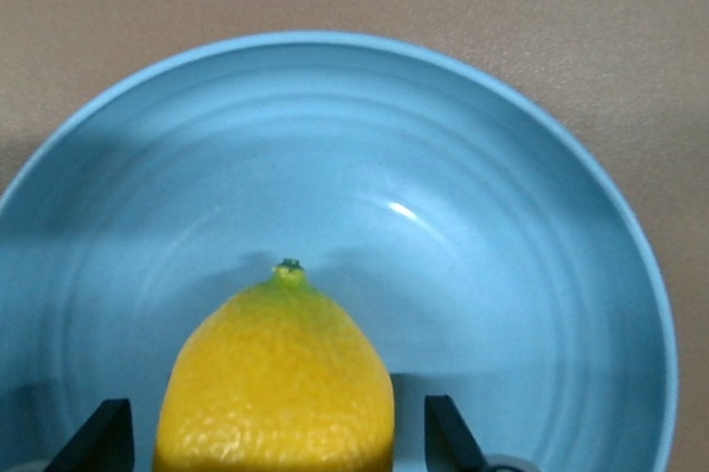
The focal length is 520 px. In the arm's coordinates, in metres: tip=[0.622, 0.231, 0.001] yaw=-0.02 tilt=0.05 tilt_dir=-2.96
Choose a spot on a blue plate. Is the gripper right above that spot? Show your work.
Blue plate: pixel (427, 194)
Spot straight below the gripper: (281, 397)
Error right in the image ≈ 0.045 m
Error up in the image ≈ 0.067 m
Image right, in the arm's axes = (cos(yaw), sin(yaw)) = (cos(-0.02), sin(-0.02)) = (1.000, -0.020)
Image up, in the arm's axes = (-sin(yaw), cos(yaw)) = (0.020, 1.000)
Move = error right × image right + error up × image up = 0.045 × (1.000, -0.020) + 0.067 × (0.020, 1.000) = (0.046, 0.066) m
Target = tip + move = (0.622, 0.231) + (0.046, 0.066) = (0.668, 0.297) m
Length of the move = √(0.046² + 0.066²) = 0.080 m
Lined up (within 0.02 m)? 0.080 ≥ 0.02, so no
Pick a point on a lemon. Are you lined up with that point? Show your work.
Lemon: pixel (276, 435)
Spot straight below the gripper: (281, 397)
Error right in the image ≈ 0.005 m
Error up in the image ≈ 0.020 m (measured in the arm's xy plane; from this camera angle, the point appears below the landing spot)
Image right, in the arm's axes = (cos(yaw), sin(yaw)) = (cos(-0.02), sin(-0.02)) = (1.000, -0.020)
Image up, in the arm's axes = (-sin(yaw), cos(yaw)) = (0.020, 1.000)
Move = error right × image right + error up × image up = 0.005 × (1.000, -0.020) + 0.020 × (0.020, 1.000) = (0.005, 0.020) m
Target = tip + move = (0.622, 0.231) + (0.005, 0.020) = (0.627, 0.251) m
Length of the move = √(0.005² + 0.020²) = 0.021 m
Lined up (within 0.02 m)? 0.021 ≥ 0.02, so no
